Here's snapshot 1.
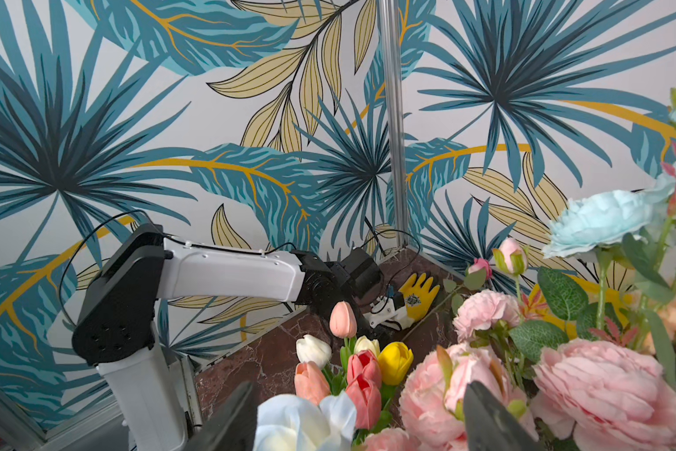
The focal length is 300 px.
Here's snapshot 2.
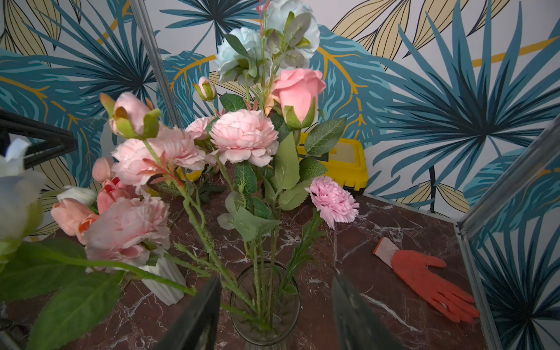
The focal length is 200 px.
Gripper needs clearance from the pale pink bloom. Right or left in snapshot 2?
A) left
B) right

B)

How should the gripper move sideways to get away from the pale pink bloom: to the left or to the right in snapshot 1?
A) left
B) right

A)

